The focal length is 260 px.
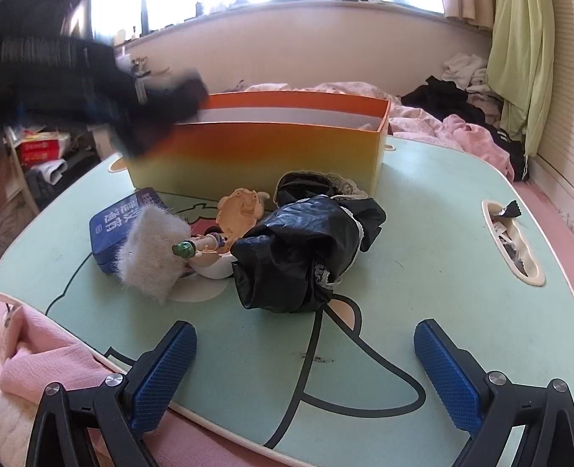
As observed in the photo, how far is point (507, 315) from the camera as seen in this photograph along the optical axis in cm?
11.0

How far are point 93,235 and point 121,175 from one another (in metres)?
0.18

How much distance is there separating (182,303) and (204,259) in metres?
0.03

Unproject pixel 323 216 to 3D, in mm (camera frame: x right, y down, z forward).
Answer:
(16, -7, 113)

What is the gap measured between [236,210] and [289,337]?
0.281ft

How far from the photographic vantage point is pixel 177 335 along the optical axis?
10.0 cm

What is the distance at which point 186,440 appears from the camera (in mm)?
80

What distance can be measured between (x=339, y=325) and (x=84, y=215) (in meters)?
0.29

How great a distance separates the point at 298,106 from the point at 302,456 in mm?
301

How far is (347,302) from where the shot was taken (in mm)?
137

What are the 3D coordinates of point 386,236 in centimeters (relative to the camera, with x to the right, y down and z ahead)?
(7.2, 0.2, 17.9)

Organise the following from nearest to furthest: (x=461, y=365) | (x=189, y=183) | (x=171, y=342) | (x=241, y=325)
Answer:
(x=461, y=365) < (x=171, y=342) < (x=241, y=325) < (x=189, y=183)

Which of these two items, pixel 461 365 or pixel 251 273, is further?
pixel 251 273

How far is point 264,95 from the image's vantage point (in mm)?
275

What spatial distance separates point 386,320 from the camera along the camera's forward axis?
125 millimetres

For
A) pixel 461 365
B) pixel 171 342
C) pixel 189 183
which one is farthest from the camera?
pixel 189 183

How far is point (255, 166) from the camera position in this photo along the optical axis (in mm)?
194

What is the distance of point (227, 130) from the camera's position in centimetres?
17.9

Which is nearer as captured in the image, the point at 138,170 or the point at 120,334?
the point at 120,334

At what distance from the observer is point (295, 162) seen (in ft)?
0.59

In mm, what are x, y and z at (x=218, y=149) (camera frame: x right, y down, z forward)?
(-54, -66, 193)

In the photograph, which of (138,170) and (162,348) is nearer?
(162,348)

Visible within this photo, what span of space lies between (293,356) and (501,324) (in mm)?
124
